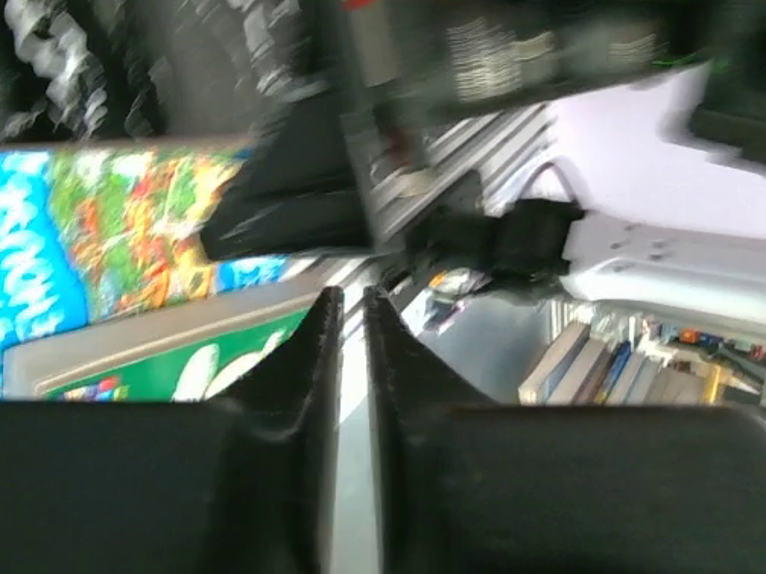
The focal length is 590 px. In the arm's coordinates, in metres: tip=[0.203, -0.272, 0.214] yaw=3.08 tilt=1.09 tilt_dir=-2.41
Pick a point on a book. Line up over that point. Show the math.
Book: pixel (183, 354)
Spot straight below the gripper: (22, 209)
Offset right in the picture ≈ 0.062 m
Offset up in the picture ≈ -0.081 m
Picture right, in the arm's axes = (cos(yaw), sin(yaw)) = (cos(3.08), sin(3.08)) = (-0.998, 0.062)
Picture up, in the arm's axes = (-sin(yaw), cos(yaw)) = (-0.062, -0.998)
Move = offset right · picture right + offset up · picture up = 0.062 · (-0.998, 0.062) + (-0.081) · (-0.062, -0.998) = (-0.057, 0.085) m
New position = tip + move = (0.203, -0.272) + (-0.057, 0.085) = (0.146, -0.187) m
Distance to move = √((-0.057)² + 0.085²) = 0.102 m
Lined up before moving (within 0.02 m)? 0.102 ≥ 0.02, so no
